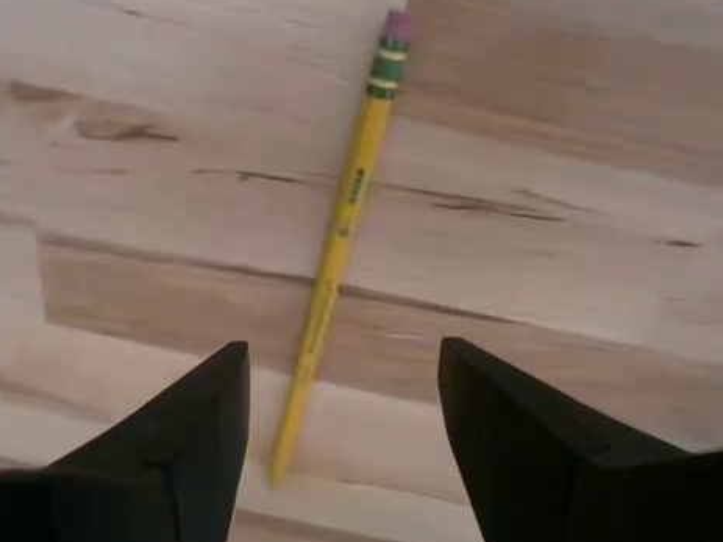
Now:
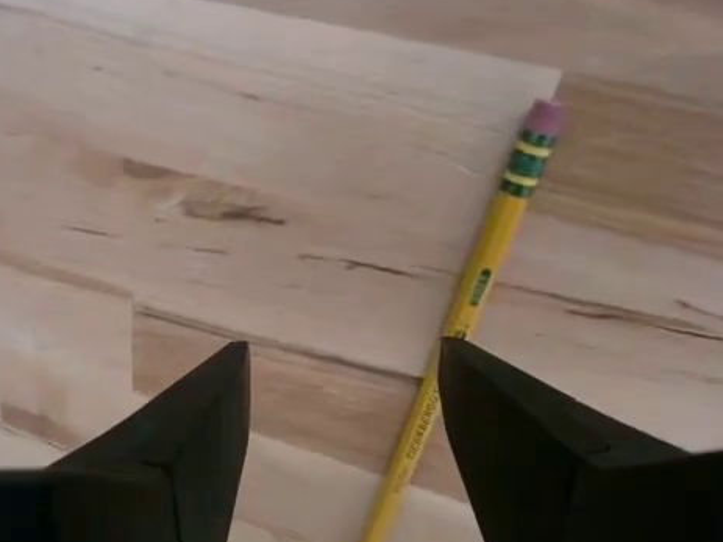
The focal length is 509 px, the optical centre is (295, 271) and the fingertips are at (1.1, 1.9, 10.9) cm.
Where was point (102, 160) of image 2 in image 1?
out of view
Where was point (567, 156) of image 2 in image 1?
[421, 62]
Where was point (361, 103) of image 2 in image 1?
[238, 18]
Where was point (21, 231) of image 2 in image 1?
out of view
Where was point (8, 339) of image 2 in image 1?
out of view
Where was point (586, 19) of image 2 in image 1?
out of view
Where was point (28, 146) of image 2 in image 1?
out of view
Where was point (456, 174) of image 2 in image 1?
[329, 82]
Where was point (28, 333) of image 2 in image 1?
out of view
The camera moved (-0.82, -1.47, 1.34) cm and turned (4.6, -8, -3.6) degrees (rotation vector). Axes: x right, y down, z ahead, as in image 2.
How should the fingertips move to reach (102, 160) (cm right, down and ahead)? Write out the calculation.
In image 1: out of view, so can't triangulate
Estimated depth ≈ 15.0 cm
Right of the camera = (x - centre x) × depth / focal length = (102 - 295) × 15.0 / 509 = -5.7 cm
Down from the camera = (y - centre y) × depth / focal length = (160 - 271) × 15.0 / 509 = -3.3 cm
From the fingertips = (right, down, depth) - fingertips = (-5.7, -3.3, 15.0) - (1.1, 1.9, 10.9) = (-6.8, -5.2, 4.1) cm
Between the fingers? no
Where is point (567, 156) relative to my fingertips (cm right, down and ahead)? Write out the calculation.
In image 1: (421, 62)
Lens distortion: small
With the camera's turn undone = (421, 62) rotated by (-4.6, 8, 3.6) degrees = (507, 110)
Disparity in x = 507 - 567 = -60 px
Pixels from centre = 507 - 295 = 212 px
Depth = (focal length × move right - pixels from centre × move ahead) / disparity = (509 × (-0.82) - 212 × 1.34) / (-60) = (-417.38 - 284.08) / (-60) = -701.46 / (-60) = 11.7 cm
Right of the camera = (x - centre x) × depth / focal length = (567 - 295) × 11.7 / 509 = 6.3 cm
Down from the camera = (y - centre y) × depth / focal length = (156 - 271) × 11.7 / 509 = -2.6 cm
From the fingertips = (right, down, depth) - fingertips = (6.3, -2.6, 11.7) - (1.1, 1.9, 10.9) = (5.2, -4.5, 0.8) cm
Between the fingers? no
